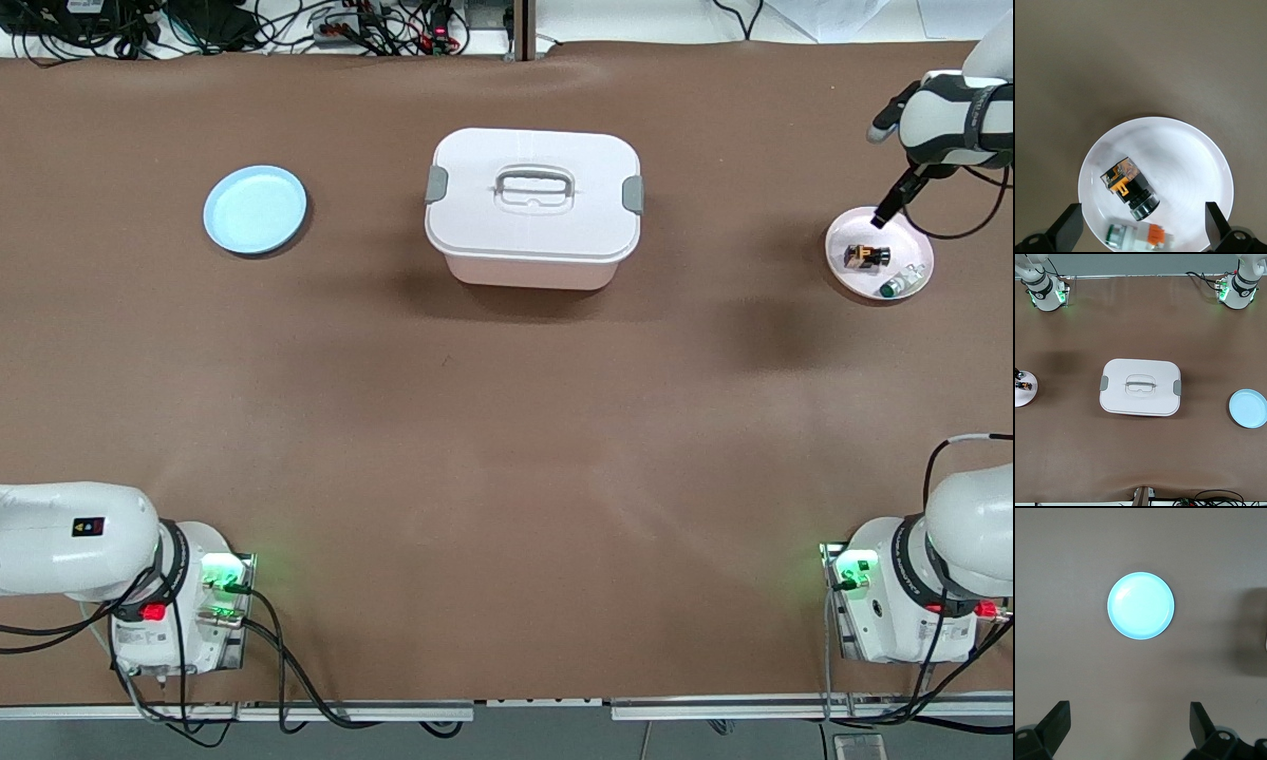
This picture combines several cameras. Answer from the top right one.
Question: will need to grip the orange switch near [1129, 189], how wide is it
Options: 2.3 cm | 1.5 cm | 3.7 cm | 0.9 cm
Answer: 3.7 cm

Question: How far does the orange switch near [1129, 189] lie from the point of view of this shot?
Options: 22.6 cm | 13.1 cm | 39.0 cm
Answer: 22.6 cm

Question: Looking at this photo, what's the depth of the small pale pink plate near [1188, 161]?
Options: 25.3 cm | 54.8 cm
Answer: 25.3 cm

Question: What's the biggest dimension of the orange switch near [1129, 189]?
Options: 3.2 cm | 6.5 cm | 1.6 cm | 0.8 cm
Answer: 6.5 cm

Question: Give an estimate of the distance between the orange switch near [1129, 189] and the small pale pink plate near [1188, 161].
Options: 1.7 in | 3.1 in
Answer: 3.1 in

